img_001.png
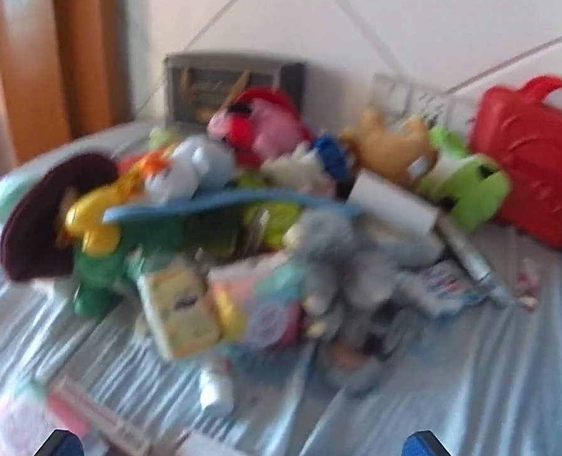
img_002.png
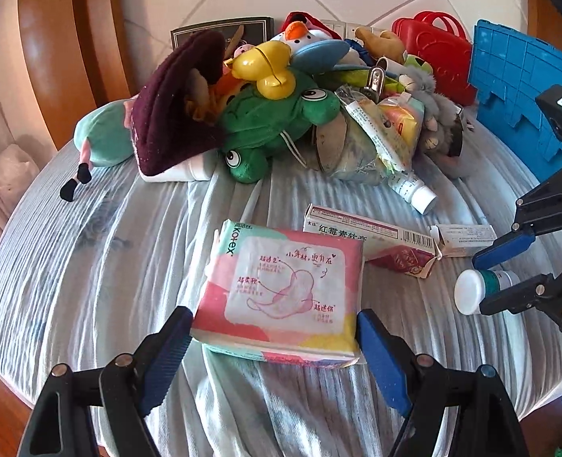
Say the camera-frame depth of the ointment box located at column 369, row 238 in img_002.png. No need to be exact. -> The depth is 0.16m.
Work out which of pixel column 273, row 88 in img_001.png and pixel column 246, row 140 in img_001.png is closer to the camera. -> I'd say pixel column 246, row 140 in img_001.png.
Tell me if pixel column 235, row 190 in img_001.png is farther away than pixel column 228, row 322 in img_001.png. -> yep
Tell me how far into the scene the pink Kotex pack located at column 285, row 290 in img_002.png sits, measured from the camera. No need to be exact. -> Estimated at 0.11m.
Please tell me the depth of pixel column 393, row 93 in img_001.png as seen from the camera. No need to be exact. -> I'd say 0.74m.
